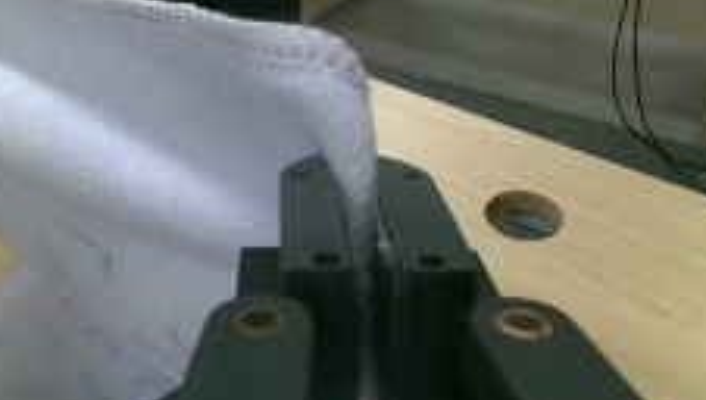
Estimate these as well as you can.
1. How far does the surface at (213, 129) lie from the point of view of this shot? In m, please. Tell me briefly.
From where the picture was taken, the surface at (213, 129) is about 0.115 m away.
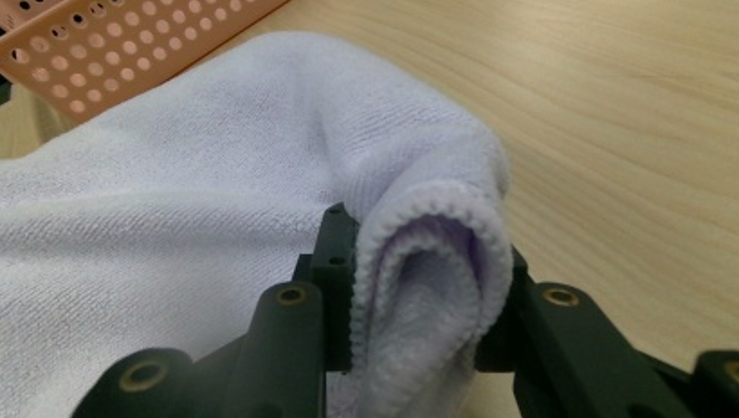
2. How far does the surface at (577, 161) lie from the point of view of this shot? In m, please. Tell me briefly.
From where the picture was taken, the surface at (577, 161) is about 0.181 m away.
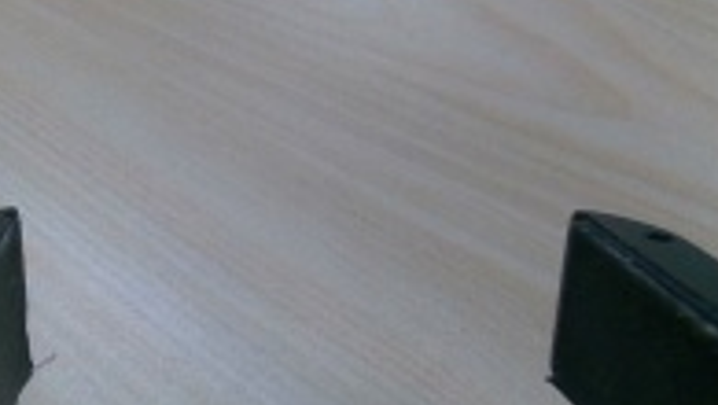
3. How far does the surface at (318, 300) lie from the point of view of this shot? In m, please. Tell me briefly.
From where the picture was taken, the surface at (318, 300) is about 0.153 m away.
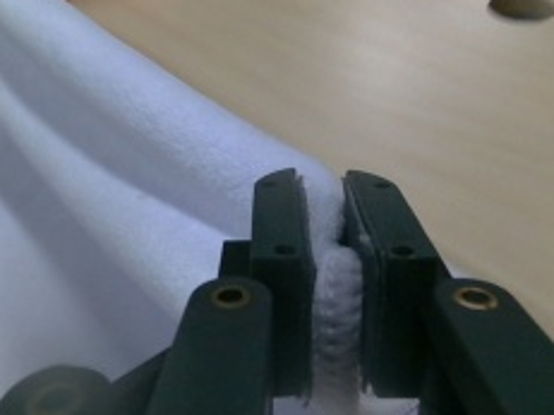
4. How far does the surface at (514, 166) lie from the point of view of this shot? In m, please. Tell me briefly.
From where the picture was taken, the surface at (514, 166) is about 0.283 m away.
